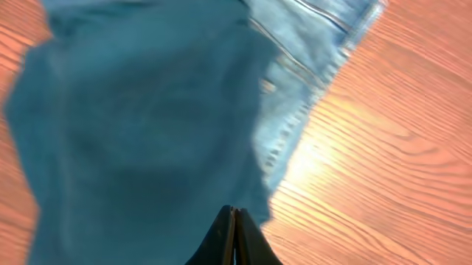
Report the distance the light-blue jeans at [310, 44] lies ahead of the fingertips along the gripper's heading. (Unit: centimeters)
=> 17.8 centimeters
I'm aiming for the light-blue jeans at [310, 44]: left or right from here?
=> right
